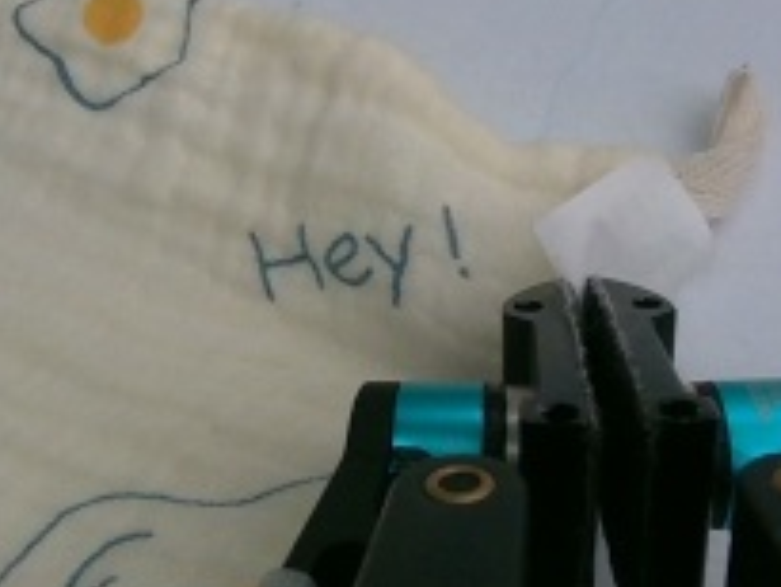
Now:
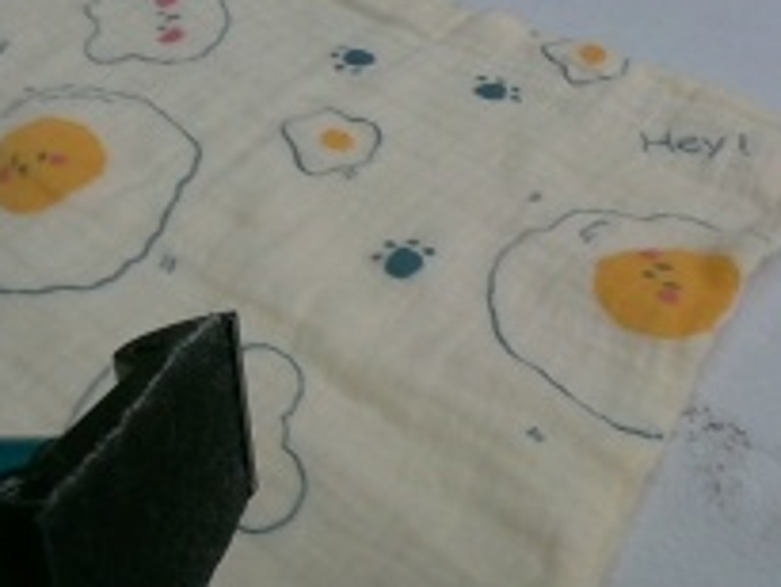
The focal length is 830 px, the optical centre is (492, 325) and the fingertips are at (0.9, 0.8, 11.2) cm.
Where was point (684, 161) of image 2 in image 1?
[347, 310]
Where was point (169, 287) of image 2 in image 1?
out of view
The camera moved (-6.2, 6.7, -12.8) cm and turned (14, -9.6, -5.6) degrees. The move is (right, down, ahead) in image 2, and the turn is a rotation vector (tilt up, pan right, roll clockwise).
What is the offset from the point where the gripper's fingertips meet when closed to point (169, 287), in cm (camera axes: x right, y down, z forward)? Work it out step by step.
Match in image 1: out of view, so can't triangulate
Depth by eye ≈ 20.2 cm
Right of the camera = (x - centre x) * depth / focal length = (169 - 492) * 20.2 / 830 = -7.9 cm
Down from the camera = (y - centre y) * depth / focal length = (287 - 325) * 20.2 / 830 = -0.9 cm
Offset = (right, down, depth) - fingertips = (-7.9, -0.9, 20.2) - (0.9, 0.8, 11.2) = (-8.8, -1.7, 9.0) cm
Between the fingers? no
